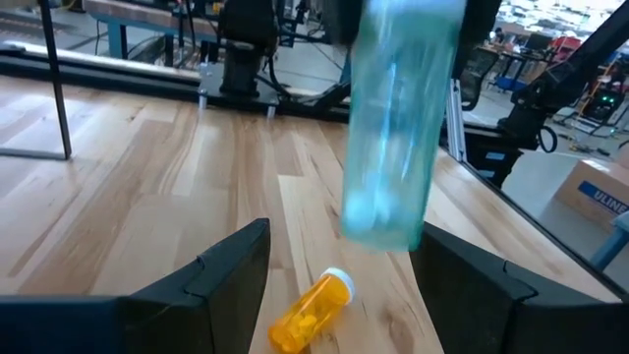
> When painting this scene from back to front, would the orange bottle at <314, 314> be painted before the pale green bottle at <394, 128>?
yes
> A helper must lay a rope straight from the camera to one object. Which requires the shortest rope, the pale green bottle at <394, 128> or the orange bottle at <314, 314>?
the pale green bottle
